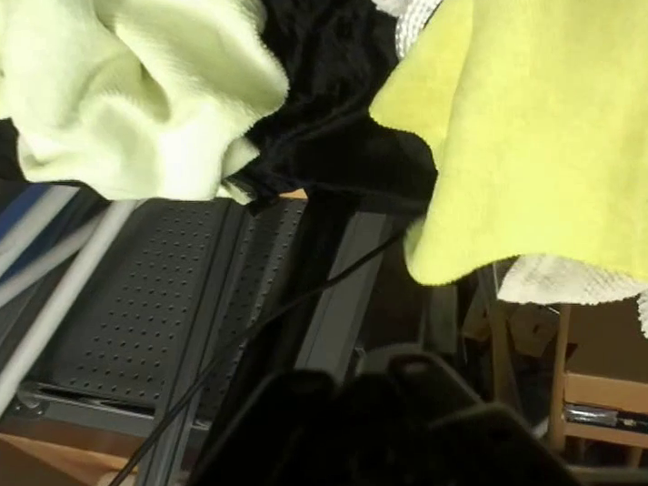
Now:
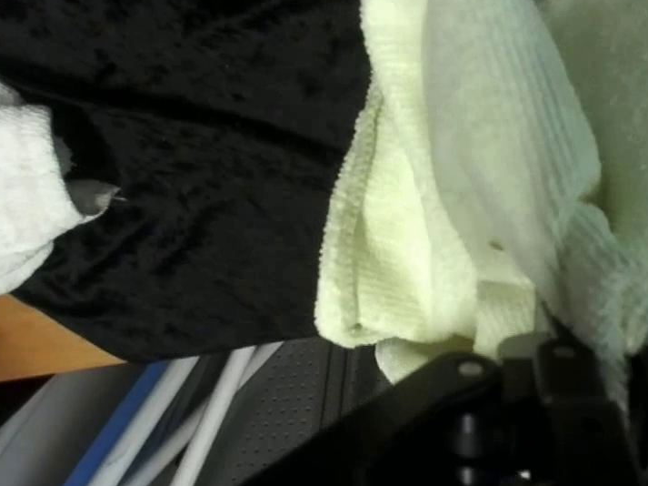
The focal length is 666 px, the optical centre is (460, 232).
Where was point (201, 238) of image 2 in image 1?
hidden
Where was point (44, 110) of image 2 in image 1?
out of view
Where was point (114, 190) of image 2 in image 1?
out of view
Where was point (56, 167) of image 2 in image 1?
out of view
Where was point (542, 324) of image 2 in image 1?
moved
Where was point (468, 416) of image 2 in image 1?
on the gripper
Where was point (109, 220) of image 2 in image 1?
out of view
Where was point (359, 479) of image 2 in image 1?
on the gripper
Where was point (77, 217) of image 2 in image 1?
out of view
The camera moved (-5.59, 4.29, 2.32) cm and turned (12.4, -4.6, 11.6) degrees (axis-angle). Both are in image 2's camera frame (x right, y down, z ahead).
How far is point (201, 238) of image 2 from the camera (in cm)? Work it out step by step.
Match in image 1: hidden, so can't triangulate
Depth by eye ≈ 42.6 cm
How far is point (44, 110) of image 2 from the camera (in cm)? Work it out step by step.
Match in image 1: out of view, so can't triangulate
Depth by eye ≈ 33.8 cm
